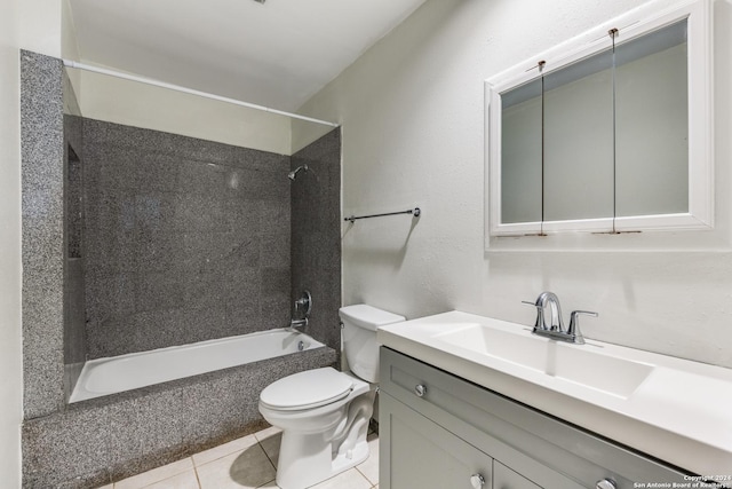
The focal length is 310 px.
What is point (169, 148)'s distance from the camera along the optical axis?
7.86ft

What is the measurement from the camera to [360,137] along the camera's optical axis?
206cm

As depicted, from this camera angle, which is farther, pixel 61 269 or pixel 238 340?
pixel 238 340

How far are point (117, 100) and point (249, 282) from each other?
1643 millimetres

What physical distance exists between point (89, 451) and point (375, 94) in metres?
2.41

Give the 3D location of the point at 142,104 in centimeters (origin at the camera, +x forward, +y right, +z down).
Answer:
(230, -167, -104)

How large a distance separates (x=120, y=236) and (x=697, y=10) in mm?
3022

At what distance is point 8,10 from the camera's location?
4.17 ft

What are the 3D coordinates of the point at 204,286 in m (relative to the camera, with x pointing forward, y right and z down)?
(2.51, -1.32, 0.35)

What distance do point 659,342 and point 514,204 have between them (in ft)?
1.98

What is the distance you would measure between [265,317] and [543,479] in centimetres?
246

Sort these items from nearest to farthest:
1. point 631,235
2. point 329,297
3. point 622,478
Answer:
point 622,478
point 631,235
point 329,297

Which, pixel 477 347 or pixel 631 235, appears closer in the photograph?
pixel 631 235

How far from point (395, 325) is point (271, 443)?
4.21 feet

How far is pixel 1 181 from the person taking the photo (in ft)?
3.88

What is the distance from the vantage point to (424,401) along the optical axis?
3.20ft

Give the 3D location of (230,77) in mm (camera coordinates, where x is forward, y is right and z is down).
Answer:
(2365, -1042, -1284)

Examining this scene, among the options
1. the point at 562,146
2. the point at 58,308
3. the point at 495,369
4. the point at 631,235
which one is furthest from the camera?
the point at 58,308

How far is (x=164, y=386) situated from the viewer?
5.54 ft

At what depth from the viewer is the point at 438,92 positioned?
1.51 m

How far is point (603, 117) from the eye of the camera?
0.98m

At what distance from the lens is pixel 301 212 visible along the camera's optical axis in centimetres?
275

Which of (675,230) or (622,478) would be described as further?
(675,230)
